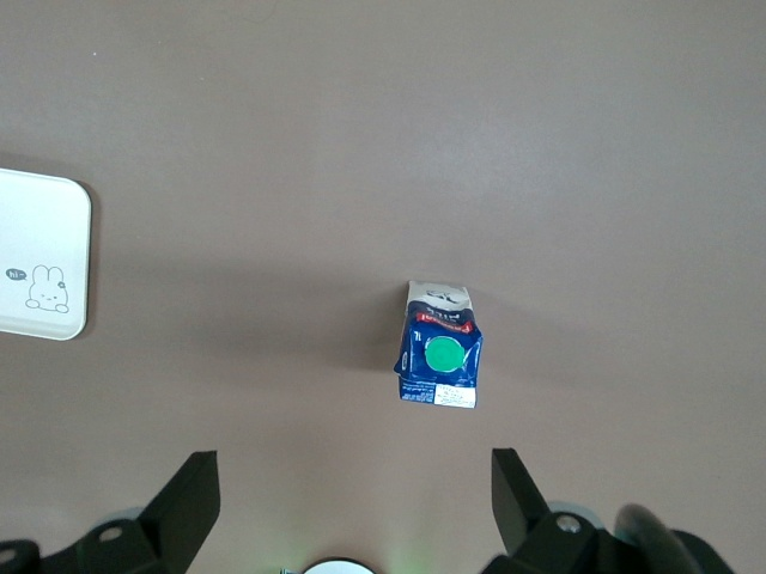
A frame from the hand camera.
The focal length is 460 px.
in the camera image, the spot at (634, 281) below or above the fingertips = above
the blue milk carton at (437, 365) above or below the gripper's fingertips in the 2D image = above
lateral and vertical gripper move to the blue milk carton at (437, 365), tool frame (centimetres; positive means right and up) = (6.0, -4.0)
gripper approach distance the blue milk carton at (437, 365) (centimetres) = 25.7
